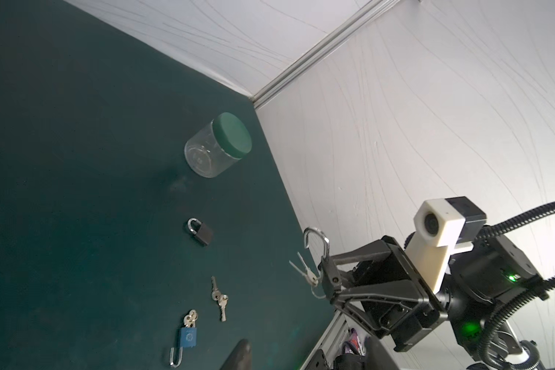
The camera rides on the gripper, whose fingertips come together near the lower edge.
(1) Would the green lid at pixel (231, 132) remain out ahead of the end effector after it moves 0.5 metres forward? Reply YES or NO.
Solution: NO.
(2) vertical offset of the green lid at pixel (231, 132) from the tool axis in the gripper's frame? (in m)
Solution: 0.004 metres up.
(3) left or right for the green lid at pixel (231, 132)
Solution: Left.
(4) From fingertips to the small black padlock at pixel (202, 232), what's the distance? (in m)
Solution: 0.400 metres.
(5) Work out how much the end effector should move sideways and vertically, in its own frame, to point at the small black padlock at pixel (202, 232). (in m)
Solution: 0.184 metres left and 0.144 metres down.
